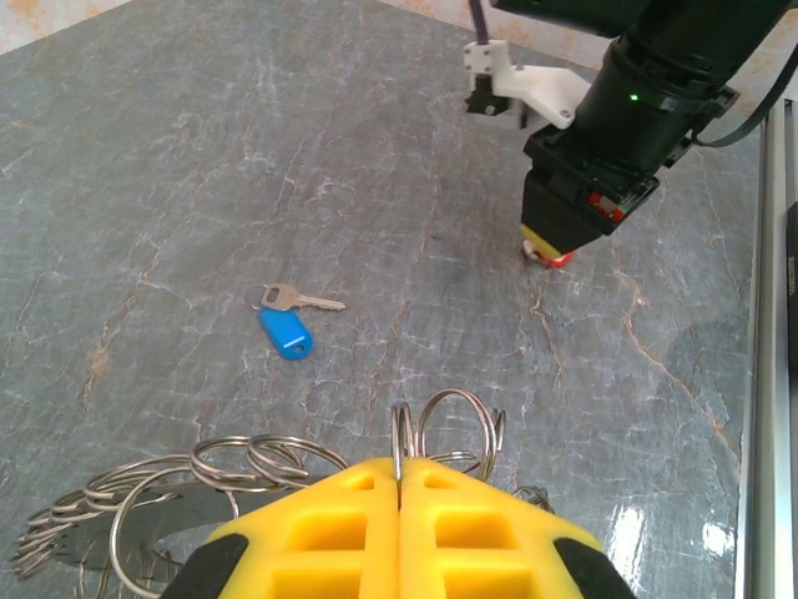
Q1. How wide does the blue-tagged key measure?
A1. ~2.1 cm

Q2. Can you tell how far the blue-tagged key is from the camera?
A2. ~30.6 cm

